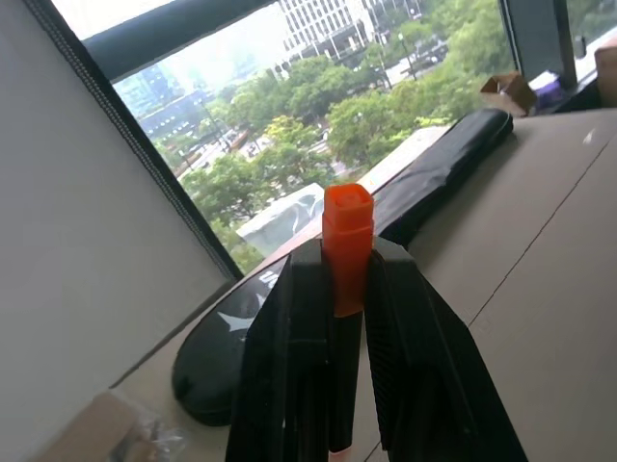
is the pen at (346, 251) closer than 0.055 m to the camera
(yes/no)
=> No
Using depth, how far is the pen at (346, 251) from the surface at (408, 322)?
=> Best guess: 0.023 m.
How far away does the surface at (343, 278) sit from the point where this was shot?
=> 0.087 m from the camera.
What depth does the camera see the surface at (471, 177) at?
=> Its depth is about 0.495 m.
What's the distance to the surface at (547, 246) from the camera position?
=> It's 0.354 m away.
